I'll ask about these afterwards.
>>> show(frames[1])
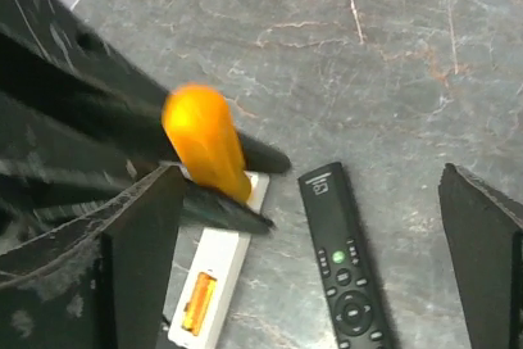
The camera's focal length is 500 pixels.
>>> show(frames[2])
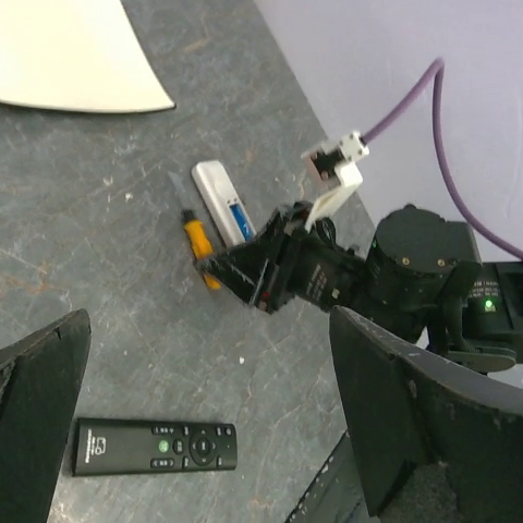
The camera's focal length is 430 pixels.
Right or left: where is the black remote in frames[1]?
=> right
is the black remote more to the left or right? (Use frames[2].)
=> left
